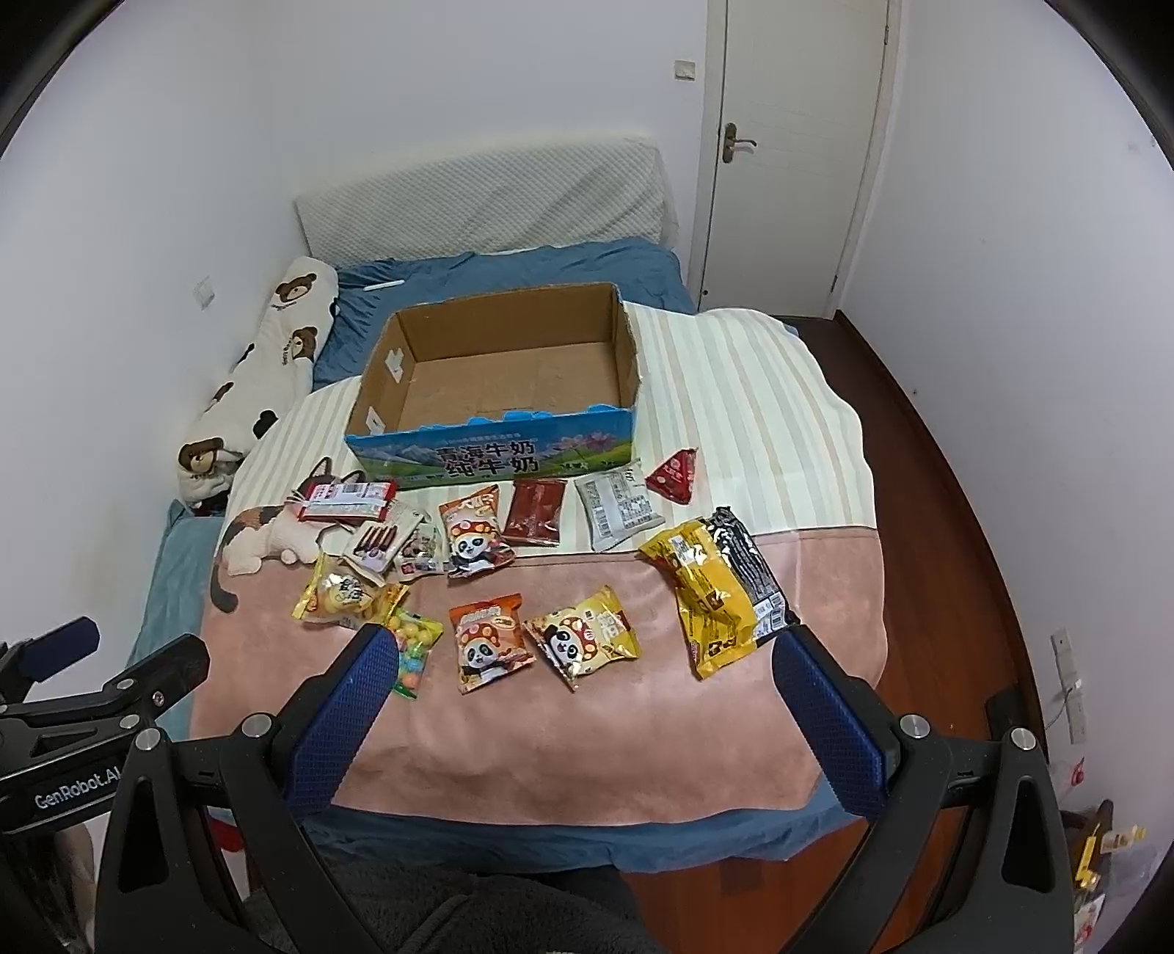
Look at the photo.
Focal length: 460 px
[request] how wide would u say the white biscuit packet seen at (617, 501) is
In meters, please. Tell me briefly.
[reply] Somewhere near 0.070 meters.
[request] whats closer to the camera the cardboard box or the white biscuit packet seen at (617, 501)
Answer in a sentence.
[reply] The white biscuit packet is nearer.
[request] Depth-wise, the pink cloth or the small red packet seen at (670, 478): which comes first? Tell me briefly.
[reply] Closer: the pink cloth
[request] How far would I have to move to get from the cardboard box seen at (503, 385) to the pink cloth seen at (650, 743) in a straight line? In meters, please. Tell me briefly.
[reply] 0.495 meters
